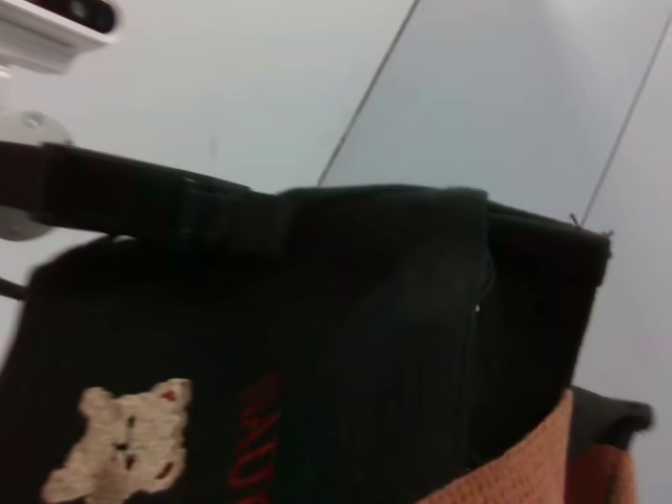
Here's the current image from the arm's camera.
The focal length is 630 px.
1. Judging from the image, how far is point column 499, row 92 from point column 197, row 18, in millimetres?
Around 377 millimetres.
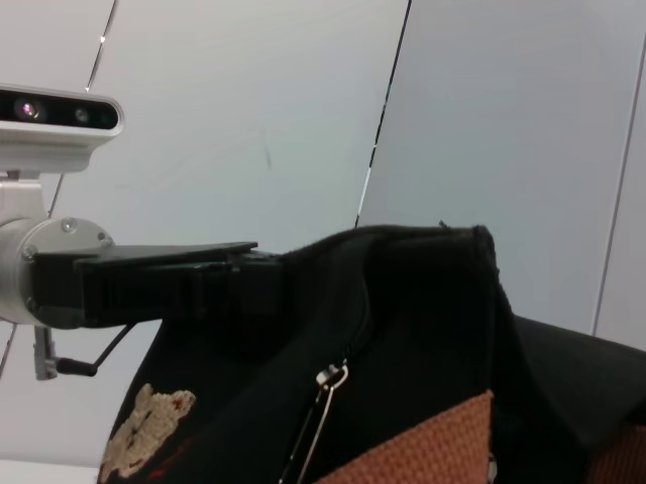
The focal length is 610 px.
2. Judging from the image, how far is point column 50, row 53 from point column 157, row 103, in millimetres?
Around 128 millimetres.
